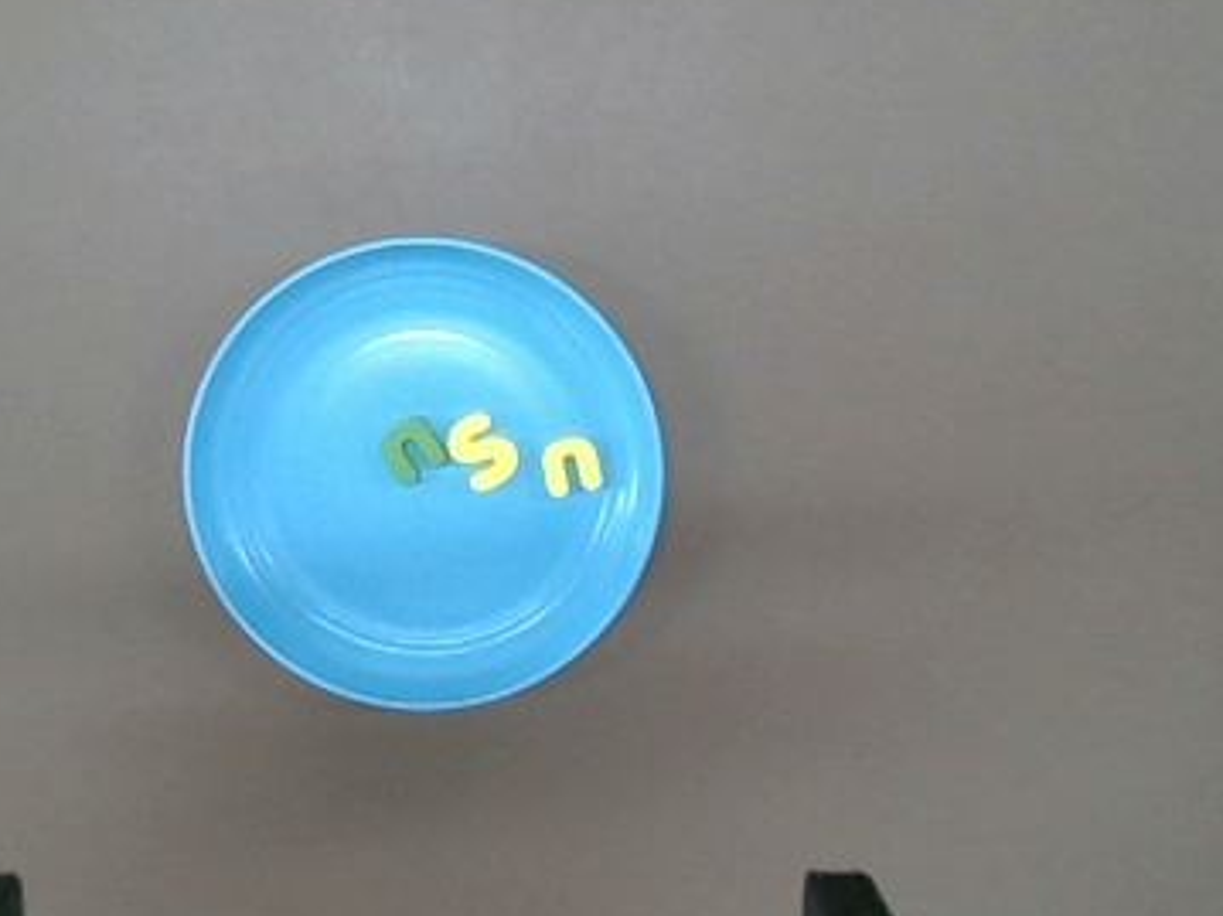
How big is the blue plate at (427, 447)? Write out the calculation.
True size ≈ 19.8 cm
Opposite edges: (185, 473), (662, 473)
Apparent size = 662 - 185 = 477 px
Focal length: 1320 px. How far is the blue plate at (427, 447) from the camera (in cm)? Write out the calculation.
Distance from the camera = focal length × true size / apparent size = 1320 × 19.8 / 477 = 54.8 cm
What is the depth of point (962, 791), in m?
0.591
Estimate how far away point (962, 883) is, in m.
0.595
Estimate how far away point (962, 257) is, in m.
0.566
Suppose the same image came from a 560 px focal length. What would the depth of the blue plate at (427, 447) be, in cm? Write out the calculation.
Distance from the camera = focal length × true size / apparent size = 560 × 19.8 / 477 = 23.2 cm
